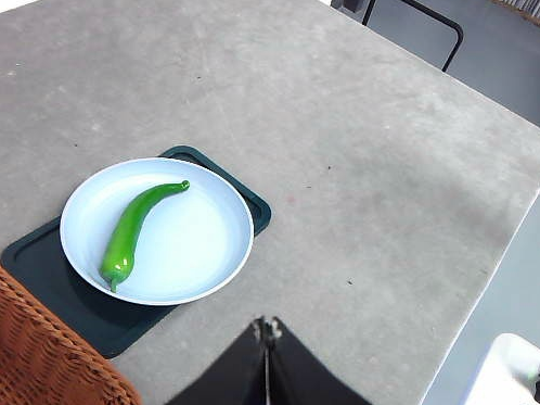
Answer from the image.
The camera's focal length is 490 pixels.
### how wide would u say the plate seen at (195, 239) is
20.4 cm.

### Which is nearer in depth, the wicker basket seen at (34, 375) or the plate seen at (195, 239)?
The wicker basket.

